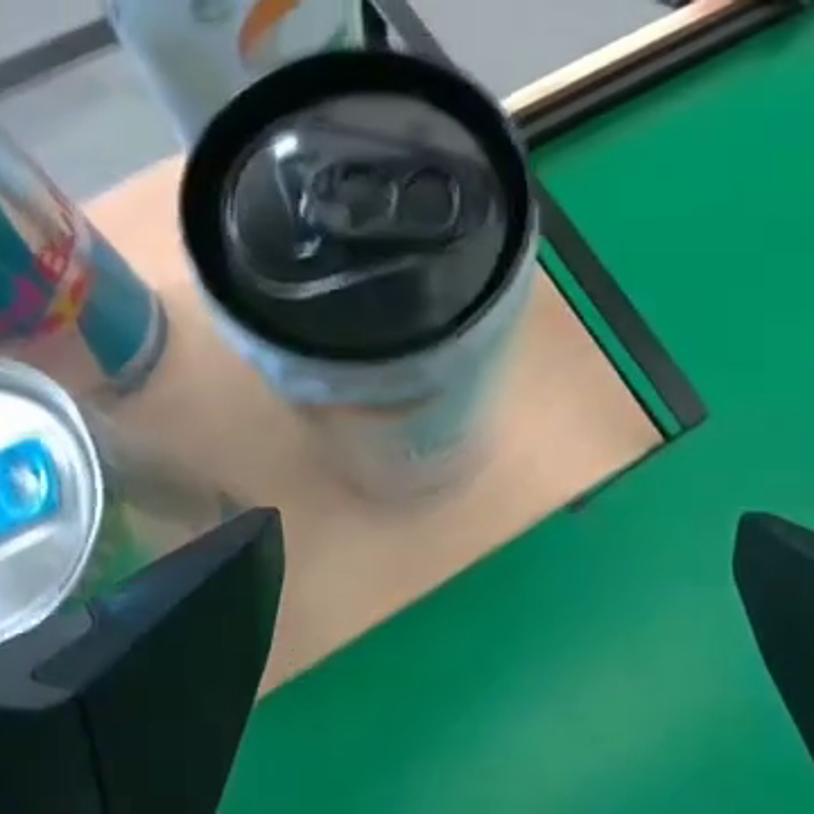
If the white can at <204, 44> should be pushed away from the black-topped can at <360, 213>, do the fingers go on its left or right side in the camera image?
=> Right.
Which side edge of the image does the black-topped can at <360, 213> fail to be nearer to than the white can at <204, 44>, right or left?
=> Left.
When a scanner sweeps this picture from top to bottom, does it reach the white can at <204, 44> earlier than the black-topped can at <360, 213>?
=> Yes.
